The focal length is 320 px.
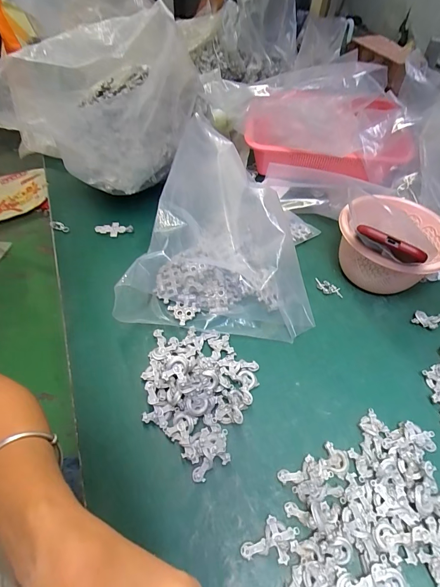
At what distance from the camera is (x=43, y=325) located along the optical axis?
1341mm

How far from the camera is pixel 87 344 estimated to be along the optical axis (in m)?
0.40

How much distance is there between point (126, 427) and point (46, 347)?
115.7 centimetres

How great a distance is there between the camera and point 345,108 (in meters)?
0.57

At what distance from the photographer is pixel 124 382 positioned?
36.8 centimetres

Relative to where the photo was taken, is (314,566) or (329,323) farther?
(329,323)

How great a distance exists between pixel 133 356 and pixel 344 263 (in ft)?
1.05

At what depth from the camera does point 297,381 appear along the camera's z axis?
38.3 centimetres

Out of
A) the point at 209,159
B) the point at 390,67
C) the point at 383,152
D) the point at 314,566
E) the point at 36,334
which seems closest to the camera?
the point at 314,566

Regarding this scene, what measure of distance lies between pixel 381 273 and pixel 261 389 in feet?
0.73

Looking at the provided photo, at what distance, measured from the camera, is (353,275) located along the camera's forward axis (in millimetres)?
463

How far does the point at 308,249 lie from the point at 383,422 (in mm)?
278

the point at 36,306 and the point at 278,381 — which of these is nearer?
the point at 278,381

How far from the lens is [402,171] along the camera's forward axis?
54.8 centimetres

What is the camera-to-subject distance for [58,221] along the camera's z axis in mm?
533

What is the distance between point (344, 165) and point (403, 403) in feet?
1.33

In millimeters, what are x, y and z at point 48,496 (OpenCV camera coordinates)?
(-99, 117, 188)

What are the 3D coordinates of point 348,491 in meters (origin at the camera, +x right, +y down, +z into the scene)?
(0.122, 0.189, 0.309)

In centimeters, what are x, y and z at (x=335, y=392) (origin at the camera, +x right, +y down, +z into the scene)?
(13.4, 11.5, 37.7)

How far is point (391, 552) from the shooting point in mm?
275

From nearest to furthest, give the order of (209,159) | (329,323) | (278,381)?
(278,381), (329,323), (209,159)

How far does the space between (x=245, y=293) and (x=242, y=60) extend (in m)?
0.67

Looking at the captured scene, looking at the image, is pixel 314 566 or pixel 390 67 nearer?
pixel 314 566
